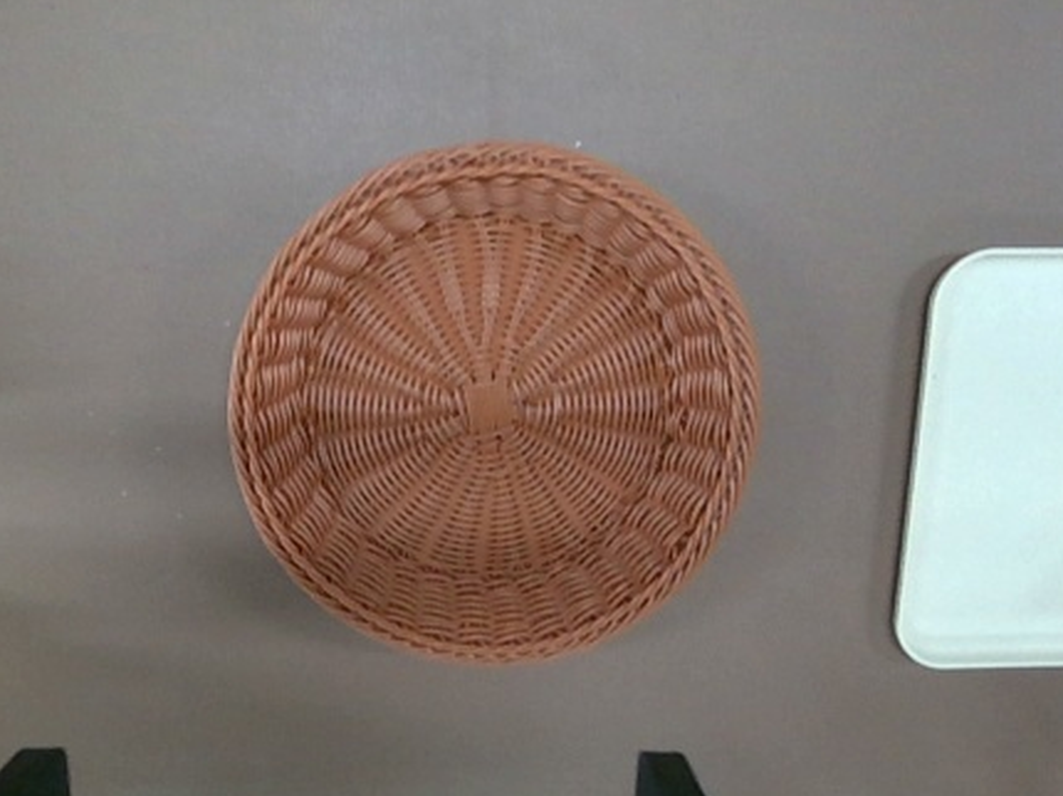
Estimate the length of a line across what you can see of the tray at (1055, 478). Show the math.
True span ~ 26.9 cm
Edges: (1055, 248), (1055, 666)
Apparent span = 666 - 248 = 418 px
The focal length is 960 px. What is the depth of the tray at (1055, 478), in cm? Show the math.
Distance from the camera = focal length * true span / apparent span = 960 * 26.9 / 418 = 61.8 cm
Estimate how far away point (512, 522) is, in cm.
59.1
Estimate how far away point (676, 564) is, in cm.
55.4
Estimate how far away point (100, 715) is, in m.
0.631
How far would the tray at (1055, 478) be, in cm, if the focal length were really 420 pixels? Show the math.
Distance from the camera = focal length * true span / apparent span = 420 * 26.9 / 418 = 27.0 cm
